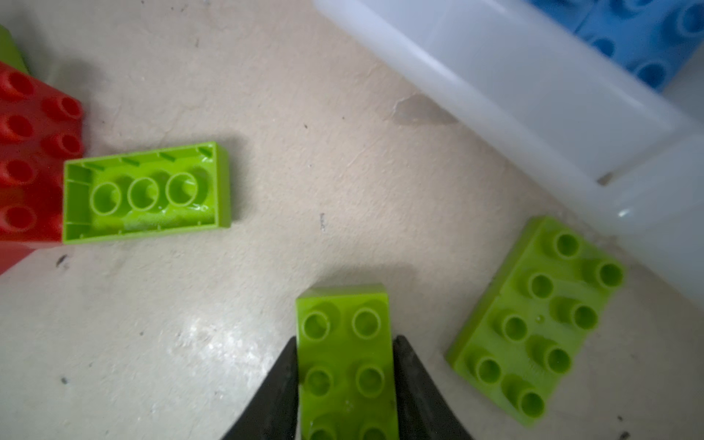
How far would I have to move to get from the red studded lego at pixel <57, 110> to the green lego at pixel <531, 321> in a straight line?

20.5 centimeters

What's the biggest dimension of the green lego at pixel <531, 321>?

Best guess, 6.0 centimeters.

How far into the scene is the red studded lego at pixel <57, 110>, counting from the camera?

About 10.6 centimeters.

